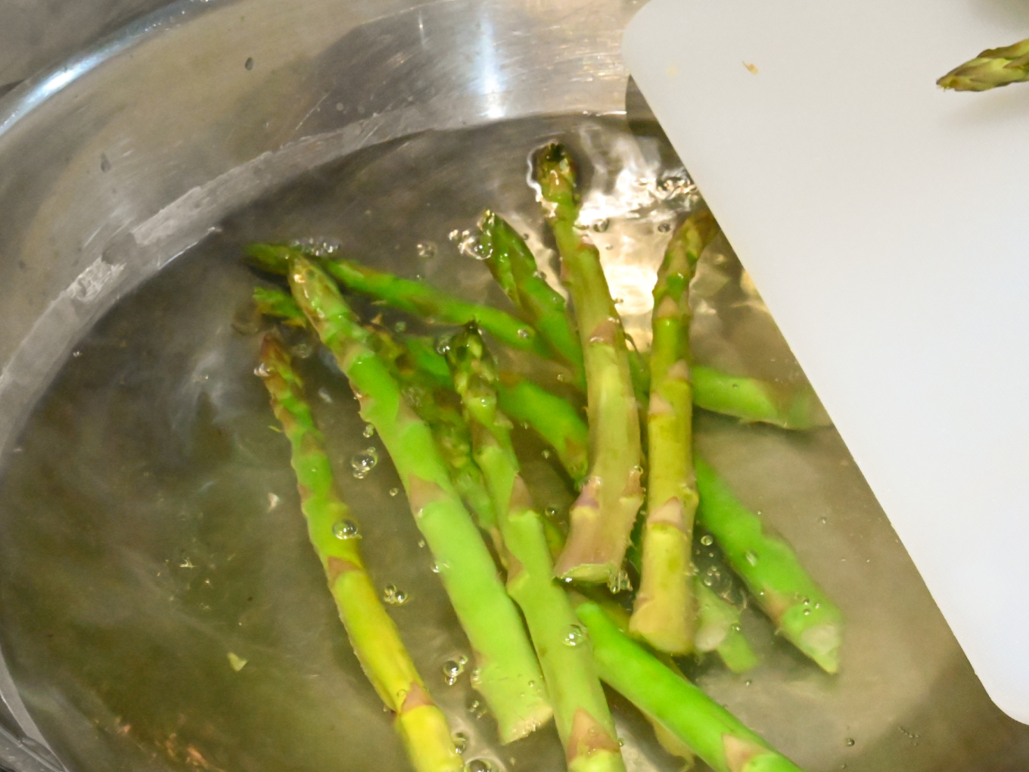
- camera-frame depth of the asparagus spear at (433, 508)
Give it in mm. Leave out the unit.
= 409
